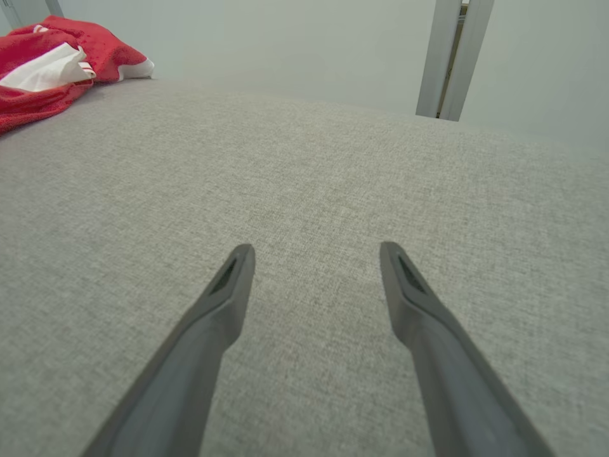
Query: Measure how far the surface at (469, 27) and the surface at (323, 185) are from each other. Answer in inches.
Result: 18.0 inches
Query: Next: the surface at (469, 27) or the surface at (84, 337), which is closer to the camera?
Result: The surface at (84, 337)
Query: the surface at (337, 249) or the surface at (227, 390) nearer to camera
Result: The surface at (227, 390)
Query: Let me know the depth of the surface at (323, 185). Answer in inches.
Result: 6.9 inches
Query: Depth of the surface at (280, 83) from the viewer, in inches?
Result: 25.6 inches
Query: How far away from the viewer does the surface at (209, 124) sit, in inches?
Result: 9.8 inches
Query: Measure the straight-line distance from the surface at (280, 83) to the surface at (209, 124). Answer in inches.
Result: 18.0 inches
